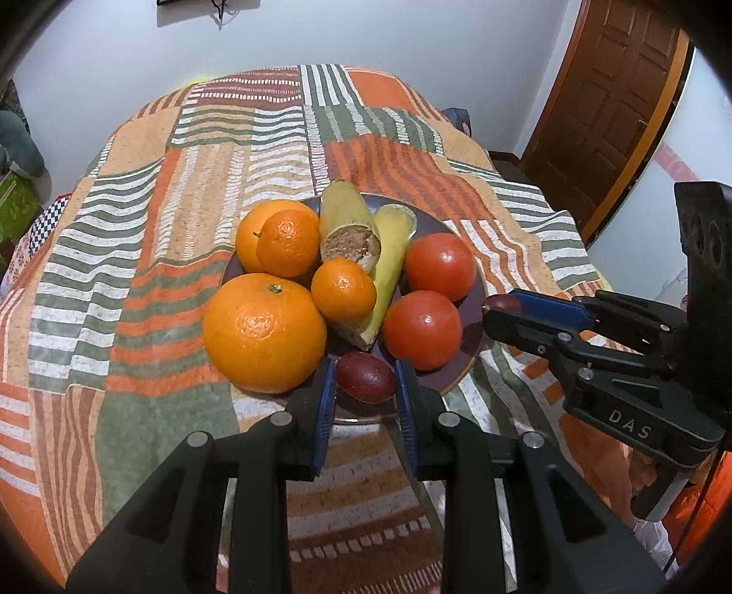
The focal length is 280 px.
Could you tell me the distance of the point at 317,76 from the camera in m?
0.431

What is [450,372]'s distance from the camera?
6.43 inches

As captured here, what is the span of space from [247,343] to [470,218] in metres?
0.245

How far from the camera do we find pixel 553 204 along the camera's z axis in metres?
1.643

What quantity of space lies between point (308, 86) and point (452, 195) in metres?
0.361

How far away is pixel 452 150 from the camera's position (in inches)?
16.29

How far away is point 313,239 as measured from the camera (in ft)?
0.478

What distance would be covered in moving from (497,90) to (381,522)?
200.0 centimetres

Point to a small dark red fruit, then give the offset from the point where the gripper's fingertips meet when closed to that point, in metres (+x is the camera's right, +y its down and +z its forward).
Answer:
(366, 379), offset (0.000, 0.001, -0.015)

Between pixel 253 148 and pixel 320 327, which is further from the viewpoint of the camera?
pixel 253 148

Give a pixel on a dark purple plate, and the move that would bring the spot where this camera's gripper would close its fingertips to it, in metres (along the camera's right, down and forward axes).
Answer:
[427, 224], offset (0.052, -0.095, 0.103)

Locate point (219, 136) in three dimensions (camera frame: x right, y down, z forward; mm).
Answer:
(-196, -209, 293)

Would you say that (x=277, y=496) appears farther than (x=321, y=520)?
No

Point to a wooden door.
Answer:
(609, 91)

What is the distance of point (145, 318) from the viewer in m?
0.168

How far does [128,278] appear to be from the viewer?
186 millimetres

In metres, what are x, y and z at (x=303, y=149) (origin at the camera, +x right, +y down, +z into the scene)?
(-0.080, -0.181, 0.311)

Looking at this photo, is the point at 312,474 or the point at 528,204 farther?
the point at 528,204

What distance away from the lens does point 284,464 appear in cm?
6.3

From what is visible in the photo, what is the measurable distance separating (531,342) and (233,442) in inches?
5.11
